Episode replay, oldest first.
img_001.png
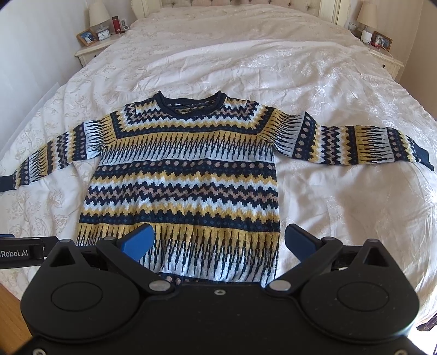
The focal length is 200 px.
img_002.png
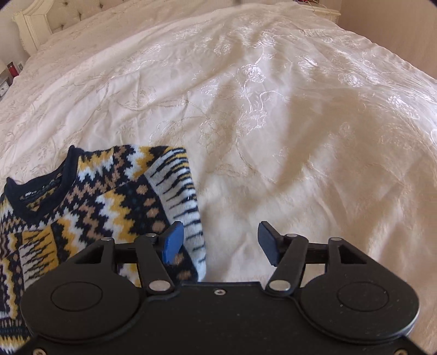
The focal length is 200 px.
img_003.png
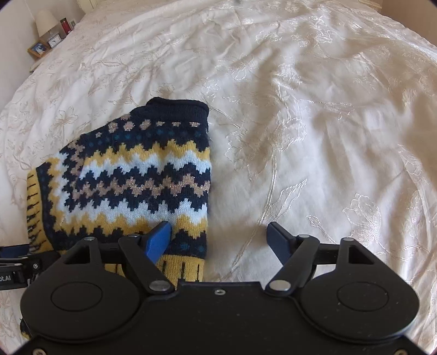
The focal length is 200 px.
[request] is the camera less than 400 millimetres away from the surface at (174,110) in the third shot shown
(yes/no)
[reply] yes
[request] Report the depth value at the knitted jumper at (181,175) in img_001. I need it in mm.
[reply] Maybe 385 millimetres.
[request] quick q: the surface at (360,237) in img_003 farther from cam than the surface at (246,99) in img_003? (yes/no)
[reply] no
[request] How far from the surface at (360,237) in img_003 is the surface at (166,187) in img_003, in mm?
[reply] It's about 164 millimetres.
